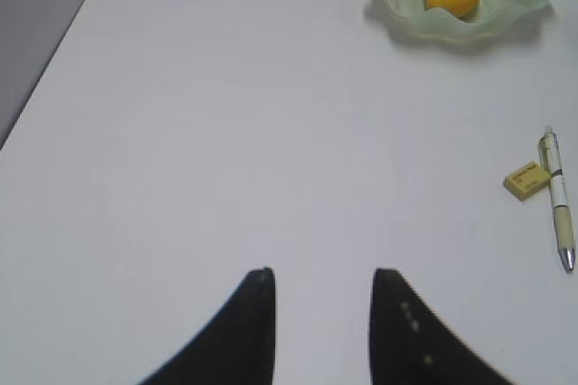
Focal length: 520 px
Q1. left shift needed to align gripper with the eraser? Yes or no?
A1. No.

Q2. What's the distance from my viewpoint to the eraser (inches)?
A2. 16.8 inches.

